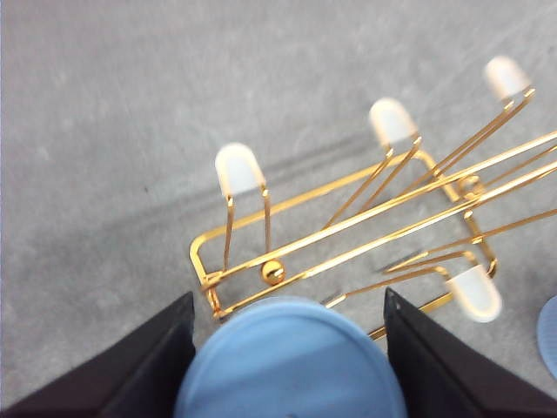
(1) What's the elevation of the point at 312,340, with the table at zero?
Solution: Its height is 22 cm.
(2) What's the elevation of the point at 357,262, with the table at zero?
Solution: It's 0 cm up.
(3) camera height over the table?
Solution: It's 32 cm up.
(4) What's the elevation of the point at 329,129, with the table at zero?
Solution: It's 0 cm up.
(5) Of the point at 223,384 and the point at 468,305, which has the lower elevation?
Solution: It's the point at 468,305.
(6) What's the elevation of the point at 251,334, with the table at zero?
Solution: Its height is 22 cm.
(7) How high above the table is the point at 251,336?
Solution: It's 22 cm up.
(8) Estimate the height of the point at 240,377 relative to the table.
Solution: Its height is 22 cm.
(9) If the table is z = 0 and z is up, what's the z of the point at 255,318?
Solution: It's 22 cm up.
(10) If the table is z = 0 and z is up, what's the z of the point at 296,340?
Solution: It's 22 cm up.
